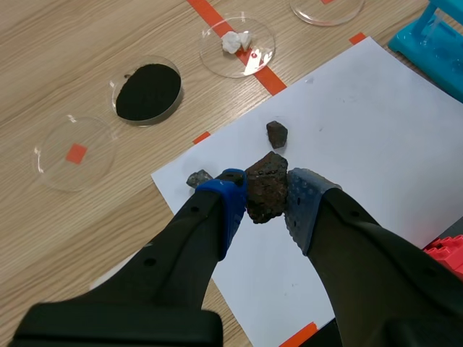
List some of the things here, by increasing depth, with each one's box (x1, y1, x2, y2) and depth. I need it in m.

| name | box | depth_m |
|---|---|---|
| small gray rock | [186, 169, 213, 189] | 0.271 |
| white paper sheet | [152, 38, 463, 347] | 0.294 |
| clear petri dish | [34, 115, 116, 192] | 0.313 |
| white chunk | [238, 32, 252, 51] | 0.326 |
| white chunk | [221, 31, 242, 54] | 0.326 |
| black powder | [116, 64, 181, 121] | 0.326 |
| clear petri dish | [109, 56, 183, 127] | 0.327 |
| clear petri dish | [200, 12, 275, 78] | 0.334 |

